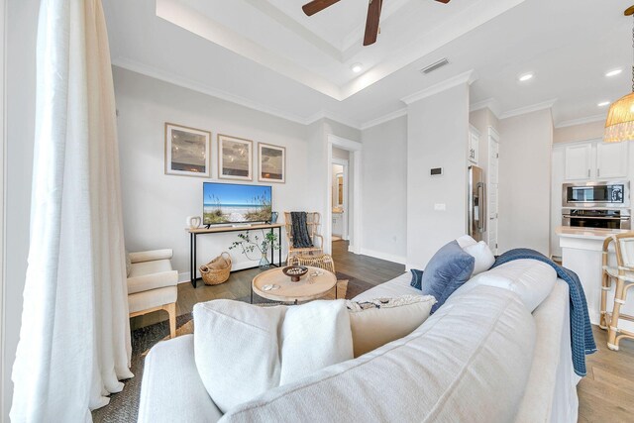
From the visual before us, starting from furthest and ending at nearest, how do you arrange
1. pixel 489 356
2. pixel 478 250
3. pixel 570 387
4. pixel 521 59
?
pixel 521 59, pixel 478 250, pixel 570 387, pixel 489 356

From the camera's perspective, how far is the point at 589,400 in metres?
1.25

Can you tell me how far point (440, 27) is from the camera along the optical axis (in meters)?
2.30

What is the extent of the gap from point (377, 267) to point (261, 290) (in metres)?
2.49

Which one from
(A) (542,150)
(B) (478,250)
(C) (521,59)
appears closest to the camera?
(B) (478,250)

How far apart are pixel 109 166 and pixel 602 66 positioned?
5.38m

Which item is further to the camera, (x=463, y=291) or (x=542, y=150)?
(x=542, y=150)

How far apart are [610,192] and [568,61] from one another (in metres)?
2.80

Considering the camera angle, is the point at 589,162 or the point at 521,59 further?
the point at 589,162

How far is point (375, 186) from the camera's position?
14.5ft

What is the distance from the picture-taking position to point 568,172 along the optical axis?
163 inches

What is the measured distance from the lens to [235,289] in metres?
2.75

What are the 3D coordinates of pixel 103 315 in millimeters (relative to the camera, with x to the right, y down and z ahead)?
(-1256, 612, 1268)

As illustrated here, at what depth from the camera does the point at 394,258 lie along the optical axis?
160 inches

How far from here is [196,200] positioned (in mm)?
3117

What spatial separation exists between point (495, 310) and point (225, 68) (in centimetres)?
339

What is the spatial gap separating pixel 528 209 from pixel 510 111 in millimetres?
1836

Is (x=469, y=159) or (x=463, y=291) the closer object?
(x=463, y=291)

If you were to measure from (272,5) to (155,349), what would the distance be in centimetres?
291

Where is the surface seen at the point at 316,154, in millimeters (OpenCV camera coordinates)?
(-9, -1096, 4109)

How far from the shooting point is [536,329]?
2.41 feet

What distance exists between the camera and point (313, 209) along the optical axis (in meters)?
4.21

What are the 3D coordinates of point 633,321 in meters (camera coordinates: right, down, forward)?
(2.49, 0.87, 1.70)
